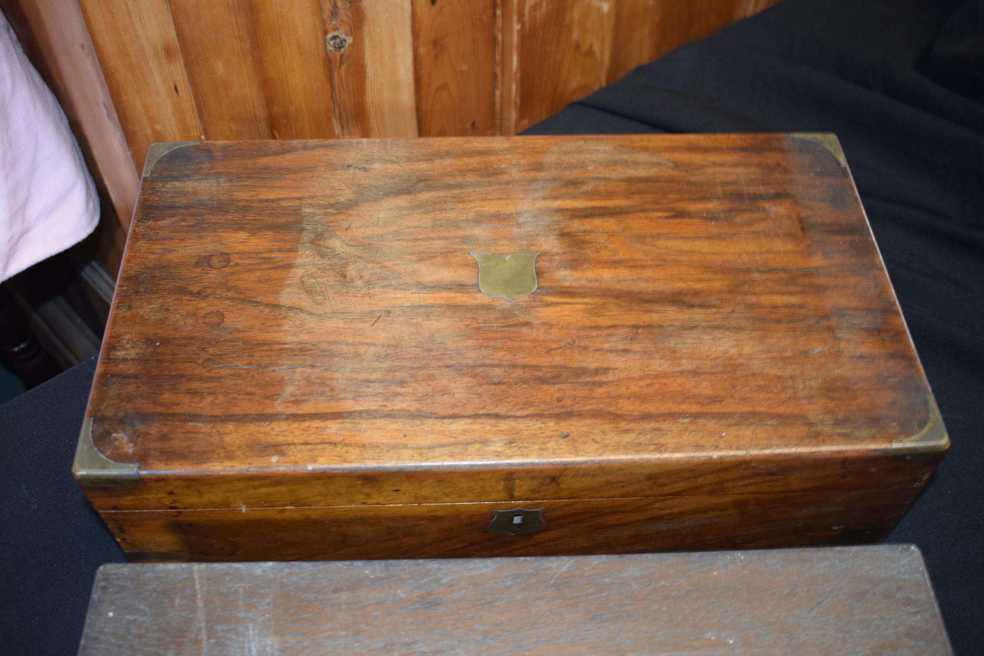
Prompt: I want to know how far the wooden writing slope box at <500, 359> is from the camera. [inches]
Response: About 28 in.

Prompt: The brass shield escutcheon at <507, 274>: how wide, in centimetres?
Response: About 3 cm.

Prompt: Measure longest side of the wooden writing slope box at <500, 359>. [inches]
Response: About 18 in.

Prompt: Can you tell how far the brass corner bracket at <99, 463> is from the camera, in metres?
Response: About 0.66 m.

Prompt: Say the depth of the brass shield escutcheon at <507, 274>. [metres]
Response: About 0.74 m.

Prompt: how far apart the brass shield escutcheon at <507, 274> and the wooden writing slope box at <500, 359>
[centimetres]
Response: About 6 cm.

